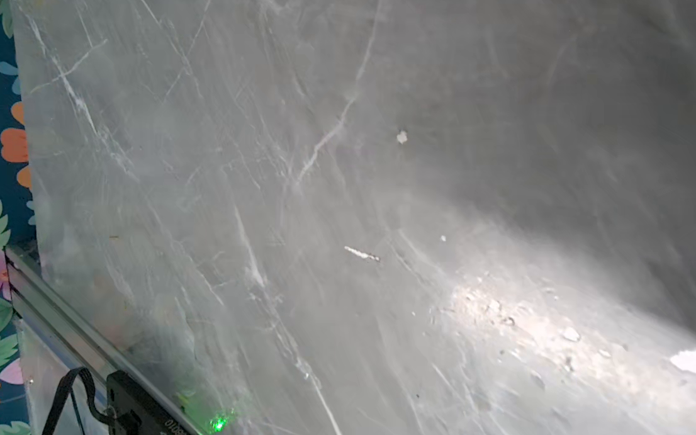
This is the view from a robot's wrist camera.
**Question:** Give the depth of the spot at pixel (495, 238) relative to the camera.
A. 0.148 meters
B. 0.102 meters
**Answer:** A. 0.148 meters

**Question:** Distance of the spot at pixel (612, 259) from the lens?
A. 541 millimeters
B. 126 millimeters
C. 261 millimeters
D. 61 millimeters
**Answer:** B. 126 millimeters

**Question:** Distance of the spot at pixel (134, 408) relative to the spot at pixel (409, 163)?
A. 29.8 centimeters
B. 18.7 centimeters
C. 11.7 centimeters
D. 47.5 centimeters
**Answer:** A. 29.8 centimeters

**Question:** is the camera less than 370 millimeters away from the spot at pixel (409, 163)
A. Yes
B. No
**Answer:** A. Yes

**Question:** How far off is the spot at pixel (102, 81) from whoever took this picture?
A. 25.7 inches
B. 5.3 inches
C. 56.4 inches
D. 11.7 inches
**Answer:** D. 11.7 inches

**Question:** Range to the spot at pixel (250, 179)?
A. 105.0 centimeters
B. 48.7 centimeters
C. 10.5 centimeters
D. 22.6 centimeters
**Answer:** D. 22.6 centimeters

